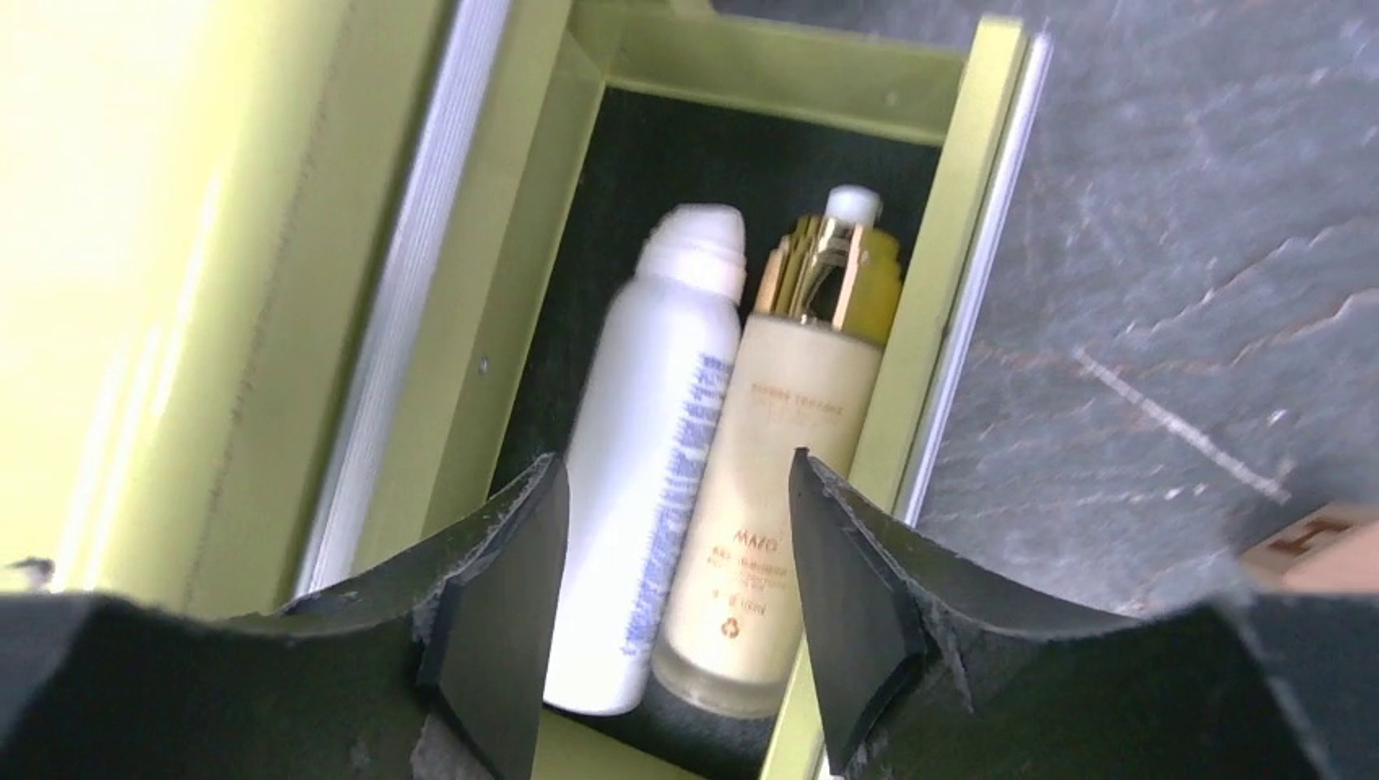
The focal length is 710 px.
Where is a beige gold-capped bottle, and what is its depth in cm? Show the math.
Location: (817, 333)
Endpoints: (707, 708), (858, 187)
Apparent size = sqrt((858 - 707)^2 + (708 - 187)^2) = 542 px
Actual size: about 15.5 cm
Distance from the camera = focal length * actual size / apparent size = 710 * 15.5 / 542 = 20.3 cm
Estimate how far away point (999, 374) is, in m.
0.228
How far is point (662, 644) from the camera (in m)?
0.209
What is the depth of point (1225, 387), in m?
0.207
